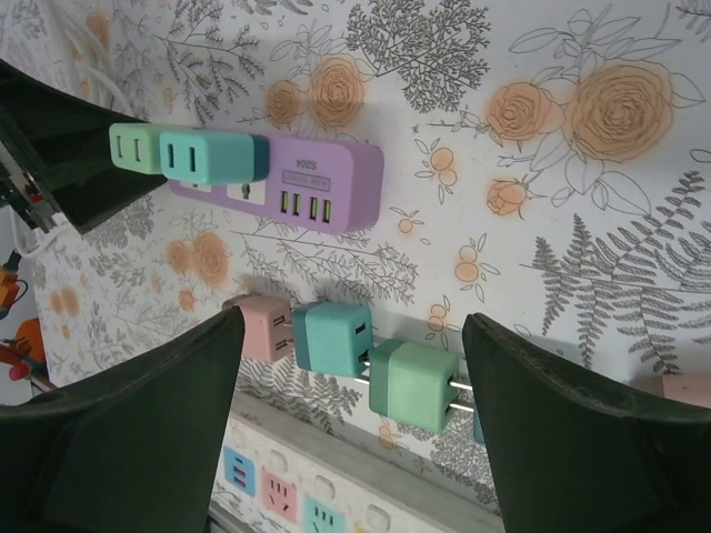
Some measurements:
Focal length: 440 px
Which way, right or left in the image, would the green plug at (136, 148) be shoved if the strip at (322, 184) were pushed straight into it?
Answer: left
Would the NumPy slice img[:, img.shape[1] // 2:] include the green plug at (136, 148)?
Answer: no
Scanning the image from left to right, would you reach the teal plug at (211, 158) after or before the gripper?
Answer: before
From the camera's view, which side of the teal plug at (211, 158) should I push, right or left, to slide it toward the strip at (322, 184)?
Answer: left
